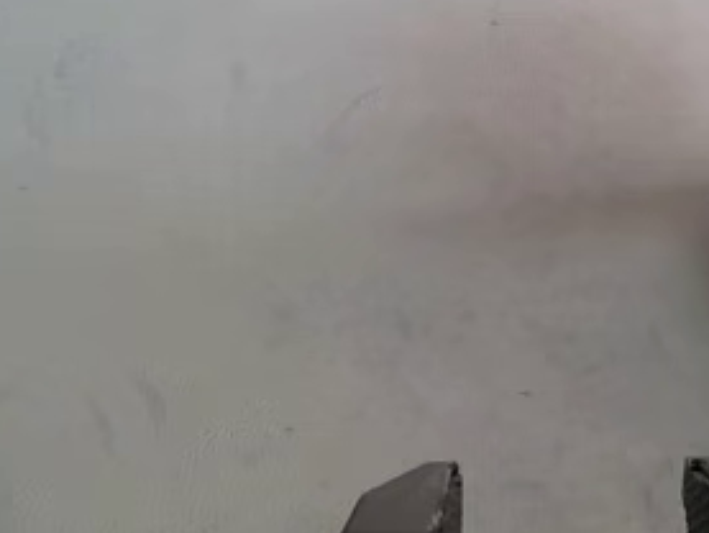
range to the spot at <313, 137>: 19cm
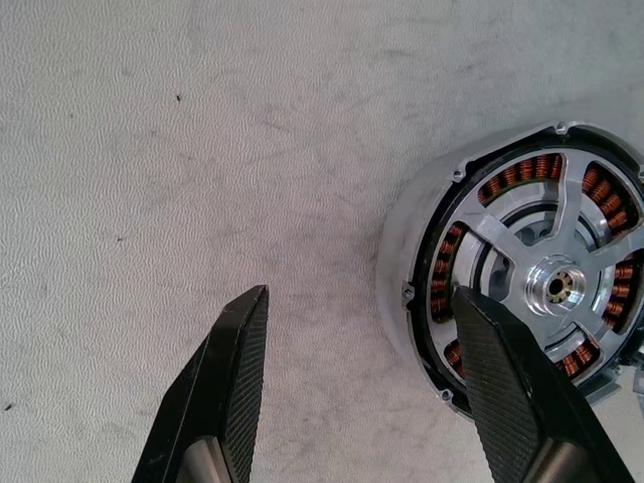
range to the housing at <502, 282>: 12cm
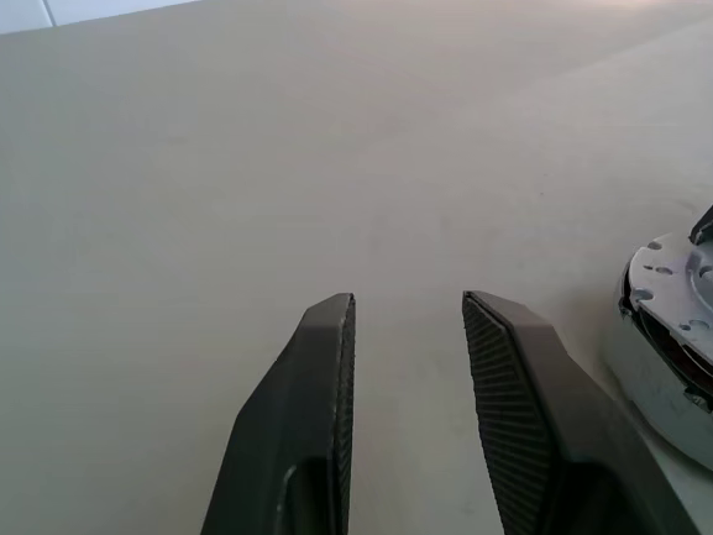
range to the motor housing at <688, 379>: 14cm
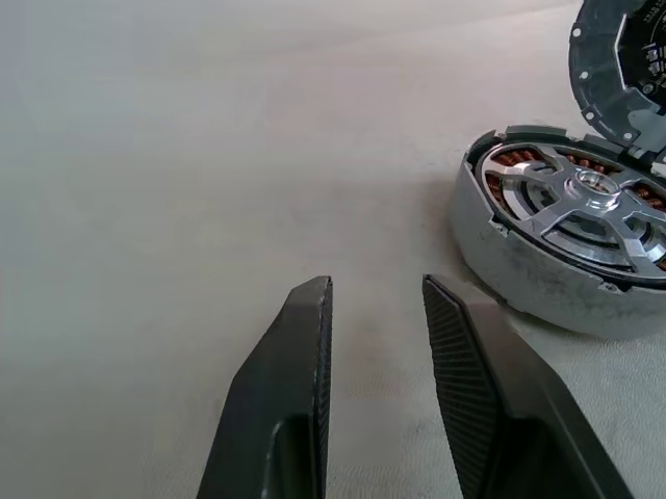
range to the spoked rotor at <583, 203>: 15cm
